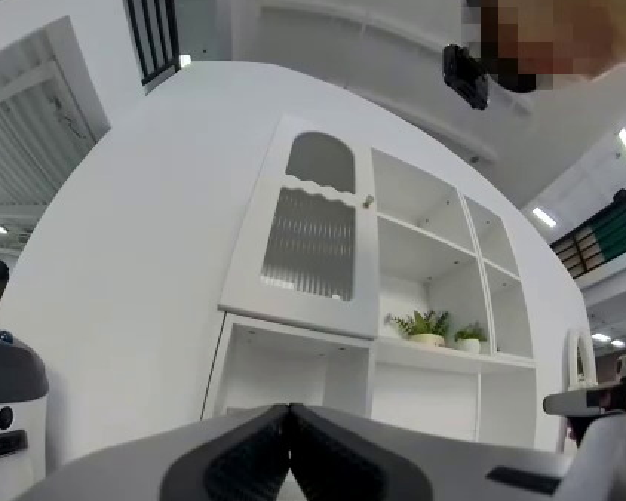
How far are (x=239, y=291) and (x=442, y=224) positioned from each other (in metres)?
0.817

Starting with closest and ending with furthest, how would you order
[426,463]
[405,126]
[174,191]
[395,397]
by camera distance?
[426,463] < [395,397] < [174,191] < [405,126]

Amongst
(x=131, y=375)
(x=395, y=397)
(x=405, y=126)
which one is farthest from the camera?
(x=405, y=126)

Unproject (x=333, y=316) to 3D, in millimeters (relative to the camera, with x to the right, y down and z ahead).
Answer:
(37, 115, 384)

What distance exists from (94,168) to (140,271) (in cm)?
79.3

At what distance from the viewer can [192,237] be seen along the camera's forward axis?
749 mm

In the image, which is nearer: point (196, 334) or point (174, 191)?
point (196, 334)

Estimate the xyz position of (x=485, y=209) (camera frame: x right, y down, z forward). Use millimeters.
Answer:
(723, -196, 855)

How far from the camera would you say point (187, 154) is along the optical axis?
986 mm

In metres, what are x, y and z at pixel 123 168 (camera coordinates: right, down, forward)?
(-0.904, -0.456, 0.883)

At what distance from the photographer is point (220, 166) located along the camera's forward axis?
97.4cm

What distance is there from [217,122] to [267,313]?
1283 mm

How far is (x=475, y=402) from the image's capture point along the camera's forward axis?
0.676 meters

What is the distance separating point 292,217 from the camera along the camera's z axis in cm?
47.7

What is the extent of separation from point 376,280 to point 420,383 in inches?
20.29

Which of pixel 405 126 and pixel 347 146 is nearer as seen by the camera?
pixel 347 146

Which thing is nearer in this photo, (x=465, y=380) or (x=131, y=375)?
(x=131, y=375)

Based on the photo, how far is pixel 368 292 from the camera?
433mm

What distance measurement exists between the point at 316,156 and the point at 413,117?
467.1 centimetres

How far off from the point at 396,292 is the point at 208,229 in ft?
2.362

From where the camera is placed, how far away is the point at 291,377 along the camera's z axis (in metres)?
0.576

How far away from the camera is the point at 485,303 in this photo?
567 millimetres

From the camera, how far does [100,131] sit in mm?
1061
